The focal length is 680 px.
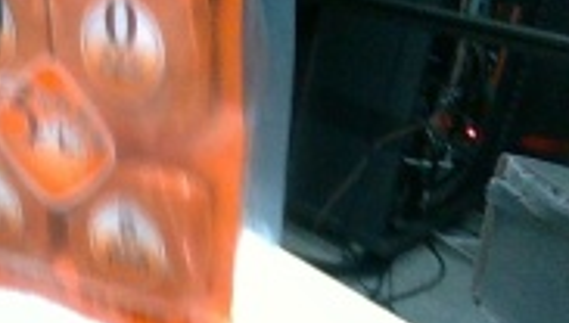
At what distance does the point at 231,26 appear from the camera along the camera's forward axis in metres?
0.24

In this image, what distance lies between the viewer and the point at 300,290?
2.170ft

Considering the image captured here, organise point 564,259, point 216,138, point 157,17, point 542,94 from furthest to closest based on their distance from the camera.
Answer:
point 542,94 > point 216,138 > point 157,17 > point 564,259

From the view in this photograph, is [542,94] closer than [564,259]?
No

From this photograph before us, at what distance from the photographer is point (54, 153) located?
263mm

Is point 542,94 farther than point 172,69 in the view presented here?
Yes

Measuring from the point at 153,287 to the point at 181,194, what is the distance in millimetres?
46

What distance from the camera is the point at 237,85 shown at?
0.25m

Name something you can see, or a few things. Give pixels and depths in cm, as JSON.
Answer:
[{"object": "bag", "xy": [101, 79], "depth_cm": 24.6}]

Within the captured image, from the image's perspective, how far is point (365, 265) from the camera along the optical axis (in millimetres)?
1967

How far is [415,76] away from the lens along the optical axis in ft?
5.56

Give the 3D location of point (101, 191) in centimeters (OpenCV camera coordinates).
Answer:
(-7.4, 1.2, 26.5)

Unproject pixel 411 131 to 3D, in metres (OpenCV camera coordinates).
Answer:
(0.317, -0.077, 1.871)

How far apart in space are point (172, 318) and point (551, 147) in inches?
66.65

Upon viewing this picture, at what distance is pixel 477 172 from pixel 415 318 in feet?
2.11

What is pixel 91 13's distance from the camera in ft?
0.78

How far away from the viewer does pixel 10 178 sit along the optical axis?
0.897 ft

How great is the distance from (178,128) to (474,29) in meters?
1.07
